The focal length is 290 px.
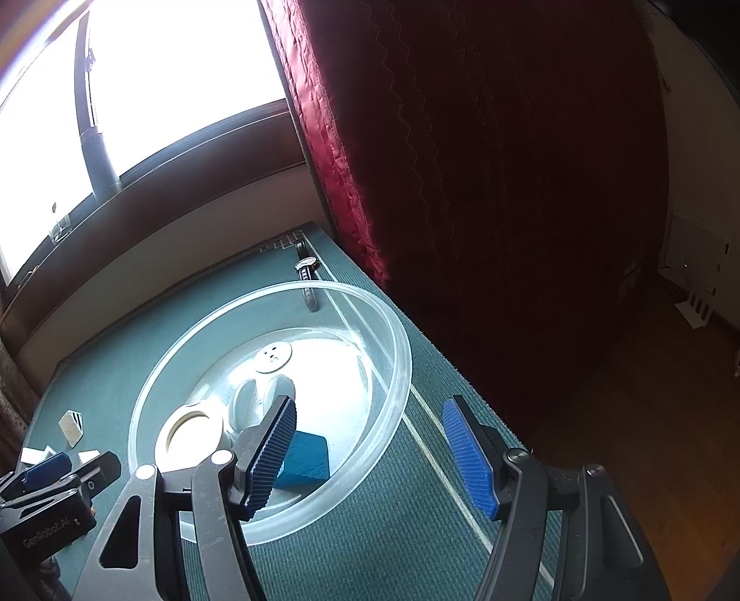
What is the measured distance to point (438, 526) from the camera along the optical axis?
11.2 cm

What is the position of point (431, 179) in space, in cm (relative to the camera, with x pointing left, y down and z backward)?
(-6.6, -16.4, -28.4)

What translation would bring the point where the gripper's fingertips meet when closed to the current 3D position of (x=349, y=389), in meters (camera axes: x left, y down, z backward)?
(0.017, 0.008, -0.065)

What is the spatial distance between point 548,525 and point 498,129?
392 mm

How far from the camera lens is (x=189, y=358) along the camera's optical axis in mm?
233

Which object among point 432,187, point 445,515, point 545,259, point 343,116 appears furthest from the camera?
point 545,259

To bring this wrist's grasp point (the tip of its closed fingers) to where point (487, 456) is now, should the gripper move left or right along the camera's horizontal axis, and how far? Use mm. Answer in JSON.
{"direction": "right", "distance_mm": 34}

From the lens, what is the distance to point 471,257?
0.345 meters

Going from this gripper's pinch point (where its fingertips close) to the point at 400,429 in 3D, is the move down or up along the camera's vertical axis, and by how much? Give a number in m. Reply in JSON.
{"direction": "down", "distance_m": 0.026}

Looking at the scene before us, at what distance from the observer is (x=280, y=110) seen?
461 mm

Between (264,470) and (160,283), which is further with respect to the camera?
(160,283)

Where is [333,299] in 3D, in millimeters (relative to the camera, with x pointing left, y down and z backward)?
(35, -24, -258)

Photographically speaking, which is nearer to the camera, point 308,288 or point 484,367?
point 308,288

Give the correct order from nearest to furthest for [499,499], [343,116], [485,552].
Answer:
1. [499,499]
2. [485,552]
3. [343,116]

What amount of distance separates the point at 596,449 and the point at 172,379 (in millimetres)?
924

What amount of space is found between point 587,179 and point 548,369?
428mm

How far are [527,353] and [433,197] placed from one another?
370 millimetres

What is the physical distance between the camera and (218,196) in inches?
17.01

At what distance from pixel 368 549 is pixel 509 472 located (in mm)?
89

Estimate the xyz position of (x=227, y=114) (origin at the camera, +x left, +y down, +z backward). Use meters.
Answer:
(0.330, -0.483, -0.456)

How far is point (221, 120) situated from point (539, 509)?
2.460 feet

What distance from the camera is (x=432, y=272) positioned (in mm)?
342

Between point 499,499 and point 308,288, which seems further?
point 308,288

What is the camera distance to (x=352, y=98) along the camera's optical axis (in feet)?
0.727

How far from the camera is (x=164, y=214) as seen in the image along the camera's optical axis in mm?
399

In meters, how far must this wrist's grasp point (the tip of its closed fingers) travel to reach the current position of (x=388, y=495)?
0.054

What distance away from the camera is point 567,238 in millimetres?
394
